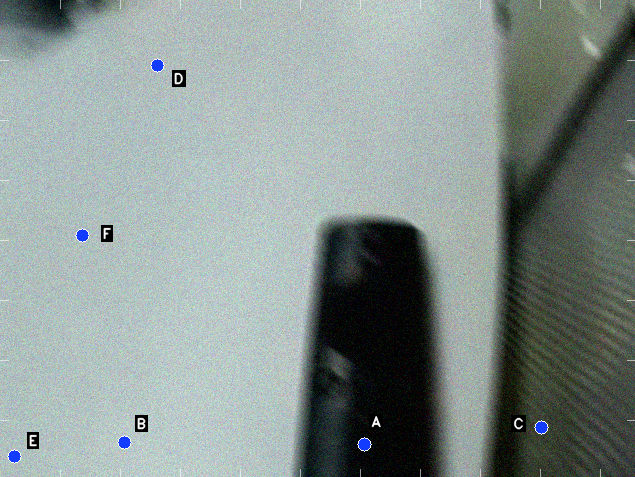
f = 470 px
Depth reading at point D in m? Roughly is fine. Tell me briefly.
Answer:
The depth of point D is 0.32 metres.
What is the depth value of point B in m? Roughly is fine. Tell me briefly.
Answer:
Point B is at a depth of 0.14 metres.
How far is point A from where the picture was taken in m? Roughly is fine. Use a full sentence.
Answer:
In this image, the depth of point A is roughly 0.11 metres.
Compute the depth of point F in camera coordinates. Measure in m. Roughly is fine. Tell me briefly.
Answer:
The camera depth at point F is 0.21 metres.
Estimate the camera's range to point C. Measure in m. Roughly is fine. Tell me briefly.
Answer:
Point C lies at roughly 0.15 metres from the camera.
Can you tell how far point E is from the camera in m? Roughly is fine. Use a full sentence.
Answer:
In this image, the depth of point E is roughly 0.13 metres.
